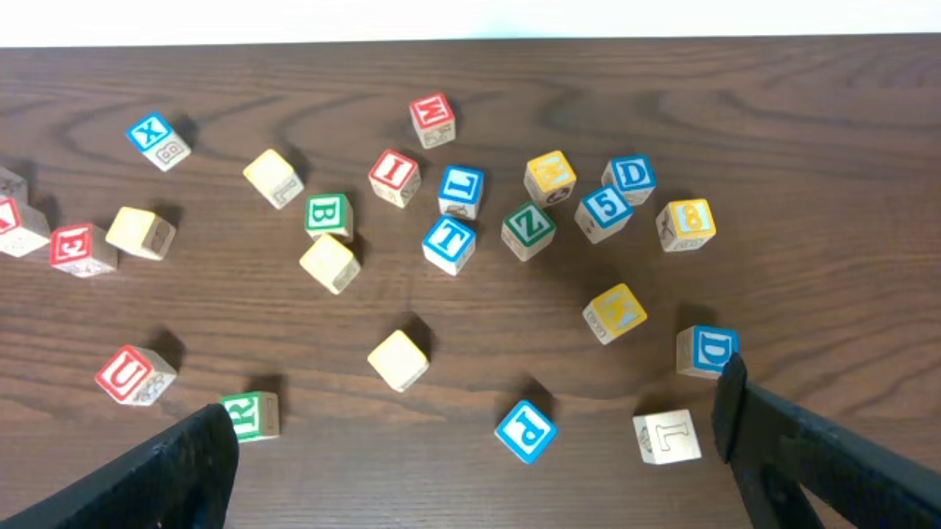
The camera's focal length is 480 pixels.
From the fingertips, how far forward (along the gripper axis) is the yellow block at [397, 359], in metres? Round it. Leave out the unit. 0.20
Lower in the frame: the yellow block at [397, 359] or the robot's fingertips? the robot's fingertips
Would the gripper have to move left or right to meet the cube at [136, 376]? left
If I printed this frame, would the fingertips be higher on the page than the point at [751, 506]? yes
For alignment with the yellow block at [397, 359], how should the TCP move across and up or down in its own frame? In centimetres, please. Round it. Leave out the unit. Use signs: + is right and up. [-5, -13]
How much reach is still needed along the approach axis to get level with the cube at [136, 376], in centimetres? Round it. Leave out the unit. 19
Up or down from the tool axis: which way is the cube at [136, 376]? down
